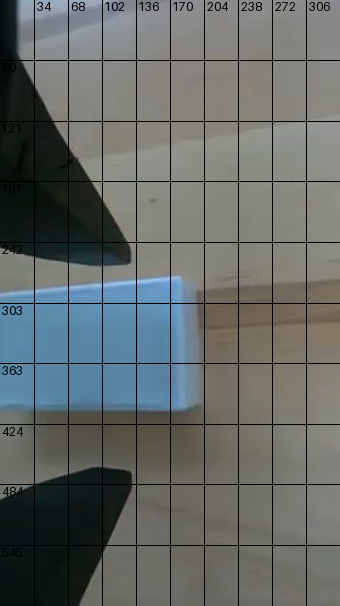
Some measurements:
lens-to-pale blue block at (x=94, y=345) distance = 126 mm
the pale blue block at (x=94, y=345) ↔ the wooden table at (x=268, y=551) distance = 73 mm
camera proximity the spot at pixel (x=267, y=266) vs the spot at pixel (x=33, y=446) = The spot at pixel (x=267, y=266)
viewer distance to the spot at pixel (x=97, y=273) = 144 mm
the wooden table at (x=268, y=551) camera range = 118 mm
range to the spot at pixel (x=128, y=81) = 146 mm
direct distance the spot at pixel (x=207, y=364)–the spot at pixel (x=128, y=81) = 90 mm
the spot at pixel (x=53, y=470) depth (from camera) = 144 mm
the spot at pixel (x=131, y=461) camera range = 135 mm
